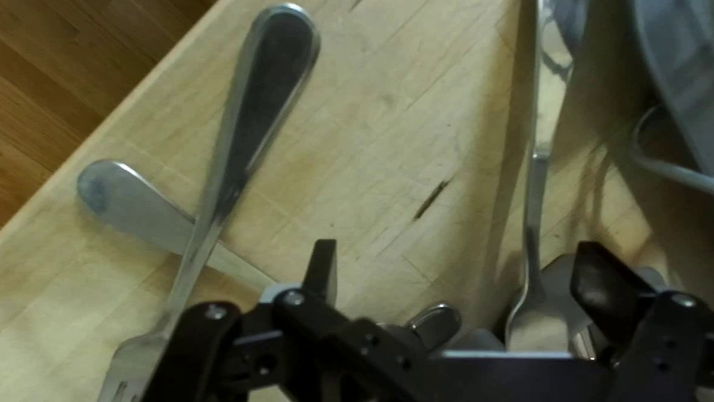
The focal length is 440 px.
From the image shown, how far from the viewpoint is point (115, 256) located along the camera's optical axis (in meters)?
0.16

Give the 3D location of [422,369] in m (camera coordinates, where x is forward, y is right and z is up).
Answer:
(0.082, 0.012, -0.032)

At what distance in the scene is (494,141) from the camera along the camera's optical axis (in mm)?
177

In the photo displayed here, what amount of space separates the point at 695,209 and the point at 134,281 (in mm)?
258

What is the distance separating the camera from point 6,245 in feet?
0.49

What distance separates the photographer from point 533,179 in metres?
0.19

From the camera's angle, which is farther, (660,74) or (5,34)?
(5,34)

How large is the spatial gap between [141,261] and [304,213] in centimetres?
6.1

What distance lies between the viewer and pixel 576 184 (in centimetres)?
19.4

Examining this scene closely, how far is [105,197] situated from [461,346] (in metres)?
0.16

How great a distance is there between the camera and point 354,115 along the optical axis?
6.30 inches

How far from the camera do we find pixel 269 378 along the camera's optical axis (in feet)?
0.38

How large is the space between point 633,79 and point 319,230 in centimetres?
14.3

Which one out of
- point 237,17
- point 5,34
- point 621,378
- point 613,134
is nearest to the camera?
point 621,378

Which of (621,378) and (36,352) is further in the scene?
(36,352)

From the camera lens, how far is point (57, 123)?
95.7cm

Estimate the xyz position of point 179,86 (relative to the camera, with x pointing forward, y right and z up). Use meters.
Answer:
(0.143, -0.057, 0.037)

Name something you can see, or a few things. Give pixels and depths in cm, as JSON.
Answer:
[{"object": "loose fork", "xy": [537, 166], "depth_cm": 18.6}, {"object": "spoon", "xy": [141, 212], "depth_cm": 15.4}]
